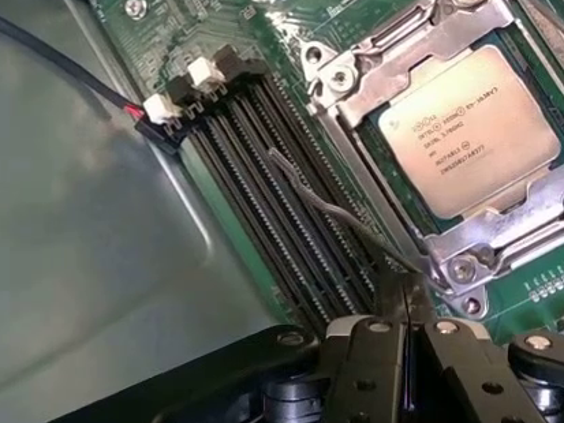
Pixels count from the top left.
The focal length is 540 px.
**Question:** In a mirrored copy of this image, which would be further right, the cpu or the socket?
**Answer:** The socket.

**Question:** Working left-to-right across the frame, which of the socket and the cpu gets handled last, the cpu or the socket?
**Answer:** The cpu.

